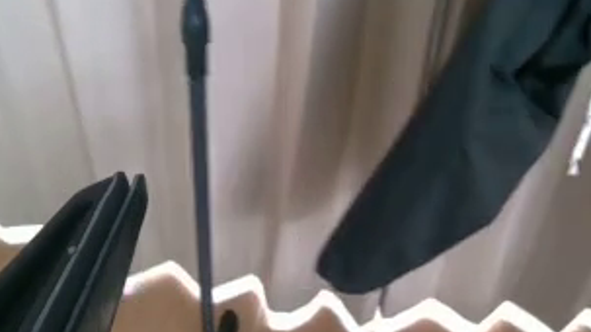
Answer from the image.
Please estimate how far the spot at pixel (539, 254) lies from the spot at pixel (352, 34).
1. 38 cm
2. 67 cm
2.
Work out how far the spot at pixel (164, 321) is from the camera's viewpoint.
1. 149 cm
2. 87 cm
1.
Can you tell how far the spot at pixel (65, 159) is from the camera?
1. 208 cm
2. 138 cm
2.
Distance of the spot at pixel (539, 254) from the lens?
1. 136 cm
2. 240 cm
1.
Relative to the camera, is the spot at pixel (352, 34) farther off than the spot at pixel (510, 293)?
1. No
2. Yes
1.
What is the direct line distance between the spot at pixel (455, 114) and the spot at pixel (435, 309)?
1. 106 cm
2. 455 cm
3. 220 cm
1.
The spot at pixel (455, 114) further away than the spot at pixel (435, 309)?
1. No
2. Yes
1.
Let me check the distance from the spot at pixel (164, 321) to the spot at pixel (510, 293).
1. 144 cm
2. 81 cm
2.
